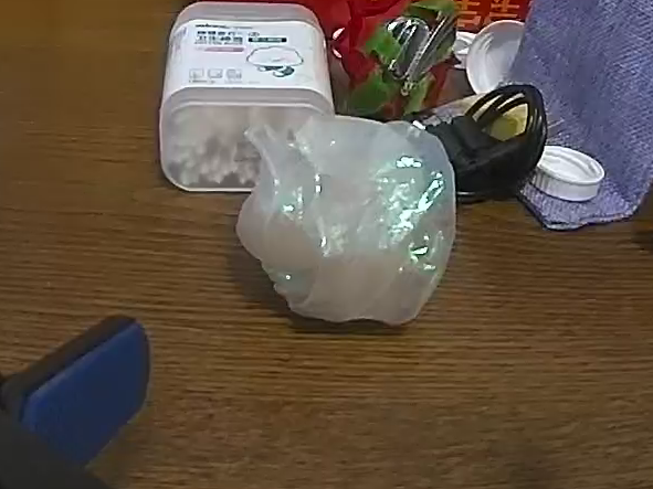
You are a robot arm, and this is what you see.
1. Roughly how far is the white plastic container at [243, 63] from the purple cloth pouch at [630, 8] in the actual scene?
Around 0.151 meters.
2. How wide do my fingers need to spread to hold the iridescent plastic bag at [348, 218]?
The iridescent plastic bag at [348, 218]: about 0.060 meters.
3. Compare the white plastic container at [243, 63] with the iridescent plastic bag at [348, 218]: which one is closer to the camera?
That's the iridescent plastic bag.
4. What depth does the camera see the purple cloth pouch at [630, 8] at?
I'd say 0.317 meters.
